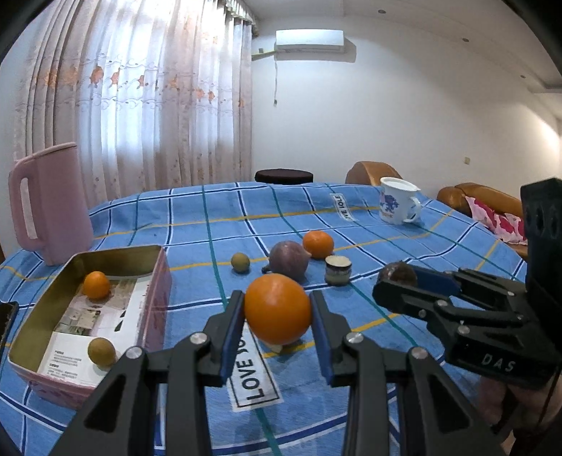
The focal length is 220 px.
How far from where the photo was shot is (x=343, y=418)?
10.5 cm

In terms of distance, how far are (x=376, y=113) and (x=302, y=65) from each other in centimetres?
104.8

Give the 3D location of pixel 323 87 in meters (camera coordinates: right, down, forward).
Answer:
(0.501, -1.667, 2.184)

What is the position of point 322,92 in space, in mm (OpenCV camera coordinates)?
(488, -1601, 2213)

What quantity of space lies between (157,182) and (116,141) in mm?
426

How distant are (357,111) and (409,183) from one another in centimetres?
220.7

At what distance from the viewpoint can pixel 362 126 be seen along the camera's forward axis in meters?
2.263

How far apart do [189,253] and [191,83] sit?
5.148 ft

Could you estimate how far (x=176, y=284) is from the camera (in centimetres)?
24.5

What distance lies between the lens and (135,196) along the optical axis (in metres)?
0.424

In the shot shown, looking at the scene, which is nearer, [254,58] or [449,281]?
[449,281]

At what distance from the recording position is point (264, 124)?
2.460 metres

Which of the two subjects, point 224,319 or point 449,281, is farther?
point 449,281

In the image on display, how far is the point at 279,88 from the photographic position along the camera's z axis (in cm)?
228.2

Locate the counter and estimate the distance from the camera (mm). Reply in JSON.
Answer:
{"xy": [409, 229], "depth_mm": 455}

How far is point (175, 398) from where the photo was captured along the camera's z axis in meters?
0.044

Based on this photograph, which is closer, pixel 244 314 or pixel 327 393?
pixel 244 314

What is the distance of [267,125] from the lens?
8.089 ft
